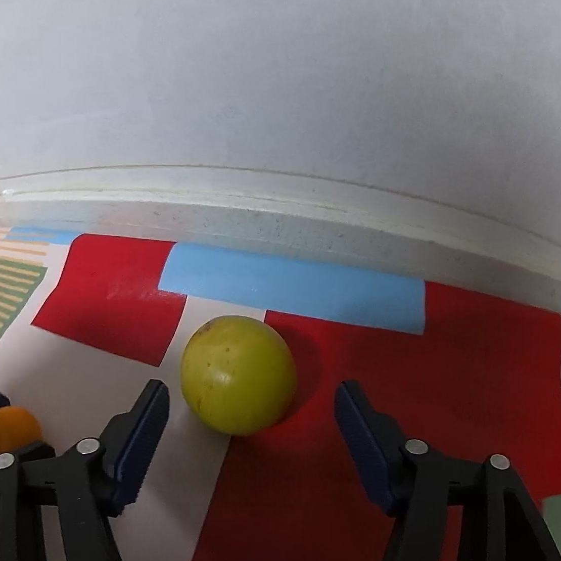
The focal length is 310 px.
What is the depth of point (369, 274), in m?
0.175
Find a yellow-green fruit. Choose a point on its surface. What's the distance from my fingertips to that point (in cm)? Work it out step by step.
Where the fingertips would meet: pixel (254, 385), depth ≈ 12.9 cm
Yellow-green fruit: pixel (237, 368), depth ≈ 10.7 cm
Ahead = object depth − fingertip depth = 10.7 − 12.9 = -2.2 cm
Right of the fingertips ≈ -0.6 cm
Down from the fingertips ≈ -1.3 cm
Straight-line distance = √(ahead² + right² + down²) = √((-2.2)² + (-0.6)² + (-1.3)²) = 2.6 cm
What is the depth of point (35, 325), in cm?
17.2
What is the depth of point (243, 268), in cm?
18.6
